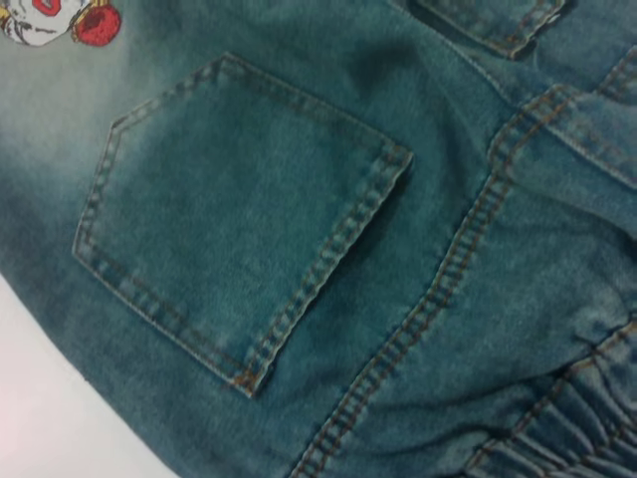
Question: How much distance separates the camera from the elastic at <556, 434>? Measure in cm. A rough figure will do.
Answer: 21 cm

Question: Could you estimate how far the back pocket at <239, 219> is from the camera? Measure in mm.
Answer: 260 mm

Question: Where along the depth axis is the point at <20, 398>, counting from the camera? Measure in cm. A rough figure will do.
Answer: 27 cm

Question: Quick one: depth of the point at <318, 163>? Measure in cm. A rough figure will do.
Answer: 26 cm

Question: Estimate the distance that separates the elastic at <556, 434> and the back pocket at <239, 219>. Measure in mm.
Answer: 148 mm

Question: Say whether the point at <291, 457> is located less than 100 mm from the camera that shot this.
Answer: no

